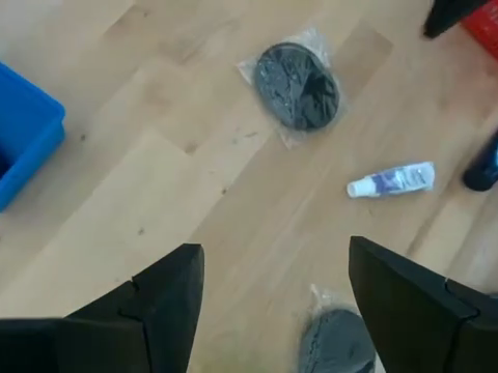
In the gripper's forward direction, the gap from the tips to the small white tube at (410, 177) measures 9.1 inches.
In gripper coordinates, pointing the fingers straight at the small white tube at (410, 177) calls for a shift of 6.3 inches to the right and 2.0 inches down.
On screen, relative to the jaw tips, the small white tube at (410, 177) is higher.
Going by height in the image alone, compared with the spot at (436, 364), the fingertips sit higher.
